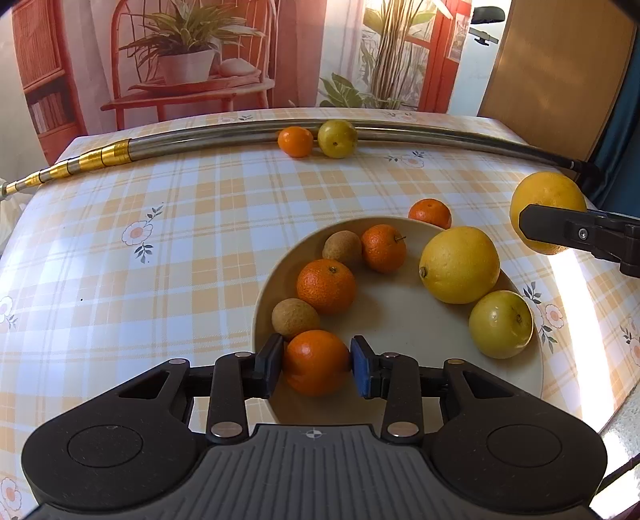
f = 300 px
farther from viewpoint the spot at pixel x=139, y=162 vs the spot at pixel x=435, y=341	spot at pixel x=139, y=162
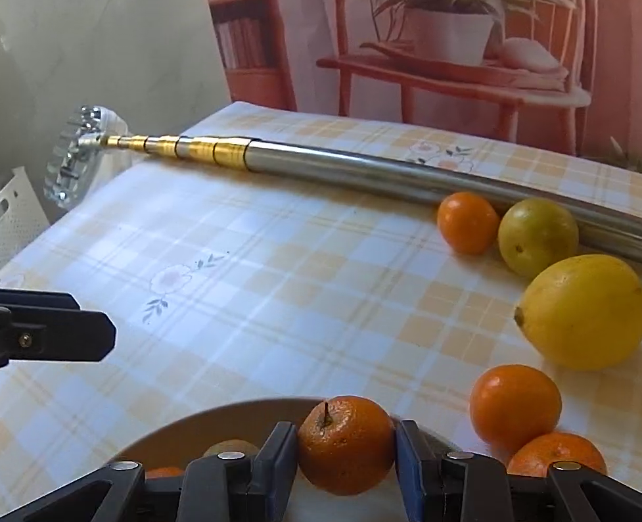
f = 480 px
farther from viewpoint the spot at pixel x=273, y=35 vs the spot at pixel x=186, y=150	spot at pixel x=273, y=35
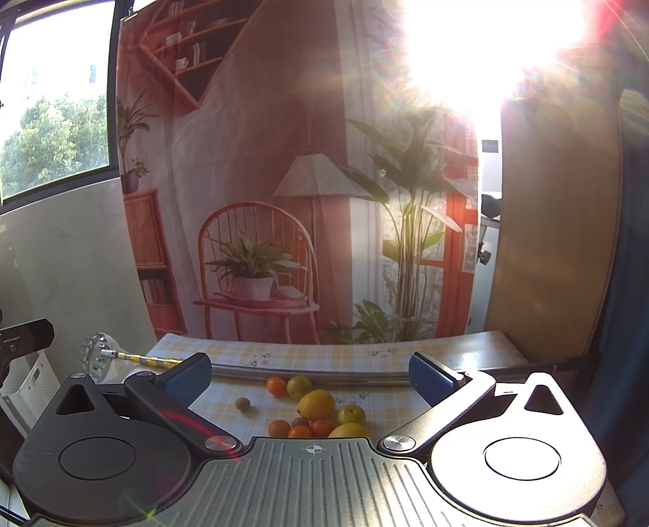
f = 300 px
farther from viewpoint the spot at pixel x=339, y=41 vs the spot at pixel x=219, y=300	spot at pixel x=219, y=300
